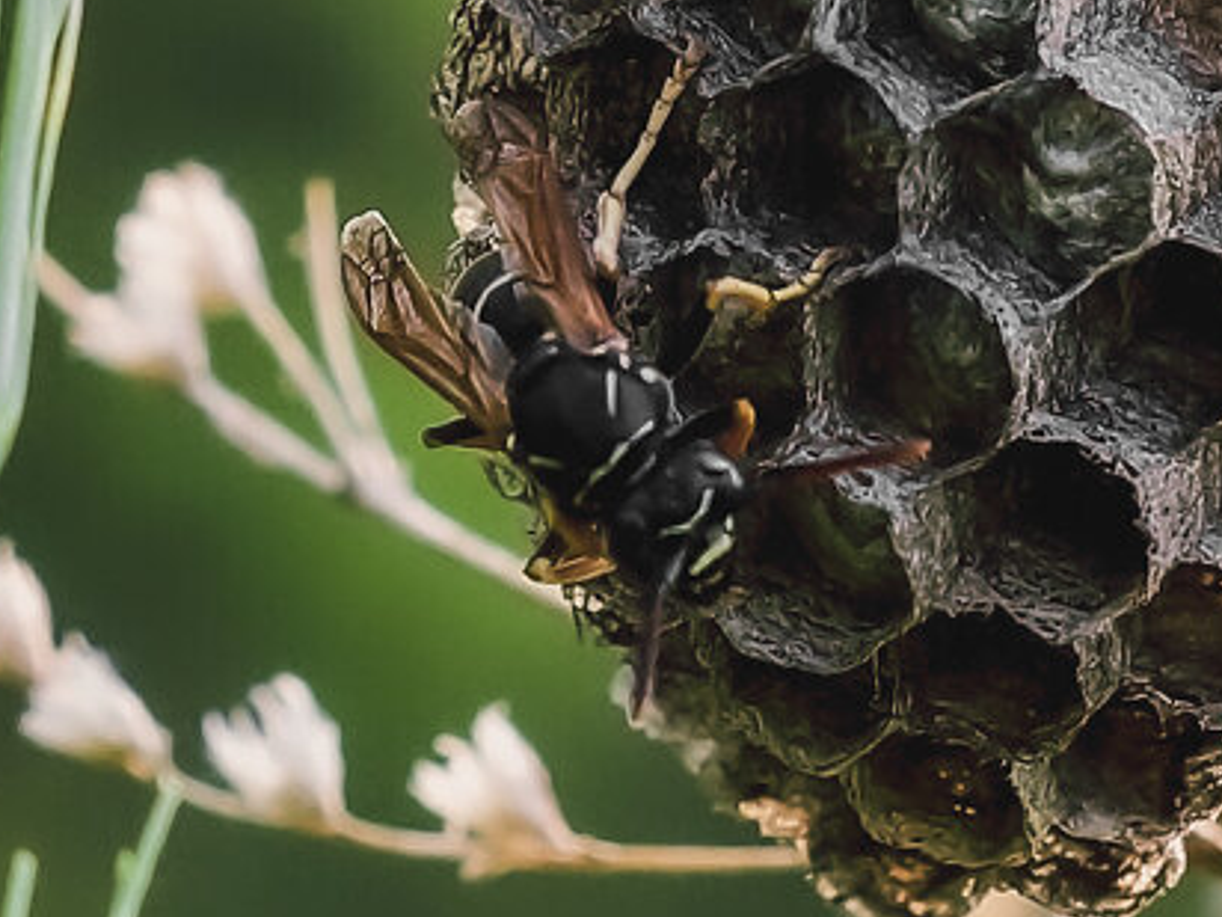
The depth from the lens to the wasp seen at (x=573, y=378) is 9.1 cm.
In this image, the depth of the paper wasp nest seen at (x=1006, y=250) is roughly 8.3 cm.
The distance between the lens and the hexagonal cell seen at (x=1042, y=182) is 8.2 cm.
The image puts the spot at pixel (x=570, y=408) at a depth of 9.0 cm.
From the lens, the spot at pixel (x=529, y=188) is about 8.9 cm away.
